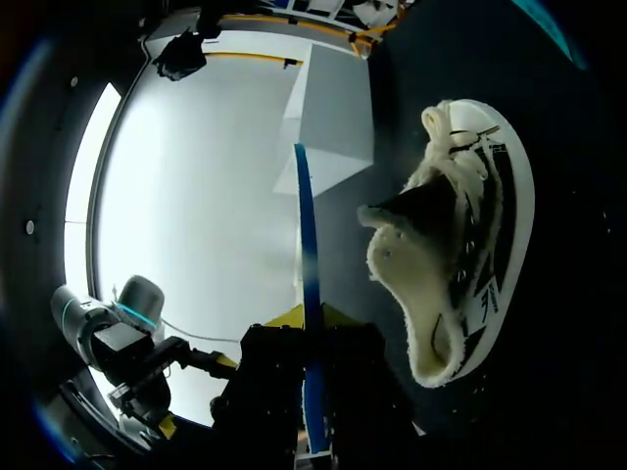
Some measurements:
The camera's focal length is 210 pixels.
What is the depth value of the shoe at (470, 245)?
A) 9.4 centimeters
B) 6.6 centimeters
A
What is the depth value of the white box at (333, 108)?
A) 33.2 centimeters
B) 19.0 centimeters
A
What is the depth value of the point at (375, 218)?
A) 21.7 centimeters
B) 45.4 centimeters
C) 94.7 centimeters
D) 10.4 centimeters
D
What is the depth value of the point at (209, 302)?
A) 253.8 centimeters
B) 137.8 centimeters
B
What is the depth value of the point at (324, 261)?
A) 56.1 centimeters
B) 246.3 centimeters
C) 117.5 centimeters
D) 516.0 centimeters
A
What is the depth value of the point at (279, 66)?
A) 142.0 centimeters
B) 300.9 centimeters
A
